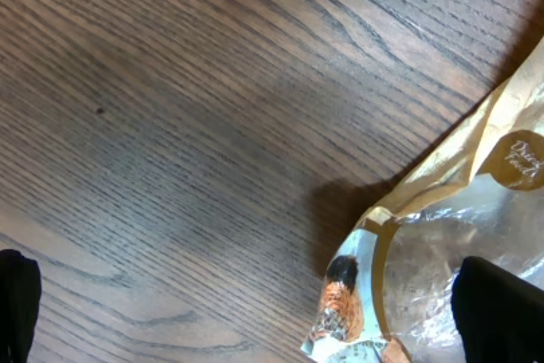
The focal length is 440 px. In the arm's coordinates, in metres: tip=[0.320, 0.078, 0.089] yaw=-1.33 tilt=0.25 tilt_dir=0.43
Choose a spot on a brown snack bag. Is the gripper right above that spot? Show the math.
Brown snack bag: at (536, 194)
Going straight down, the gripper lands at: (251, 152)
Offset right in the picture ≈ 0.106 m
Offset up in the picture ≈ -0.005 m
Picture right, in the arm's axes = (cos(yaw), sin(yaw)) = (cos(-1.33), sin(-1.33)) = (0.238, -0.971)
Picture up, in the arm's axes = (-sin(yaw), cos(yaw)) = (0.971, 0.238)
Move = offset right * picture right + offset up * picture up = 0.106 * (0.238, -0.971) + (-0.005) * (0.971, 0.238) = (0.020, -0.104) m
Target = tip + move = (0.320, 0.078) + (0.020, -0.104) = (0.340, -0.026) m
Length of the move = sqrt(0.020^2 + (-0.104)^2) = 0.106 m
Lined up (within 0.02 m)? 0.106 >= 0.02, so no
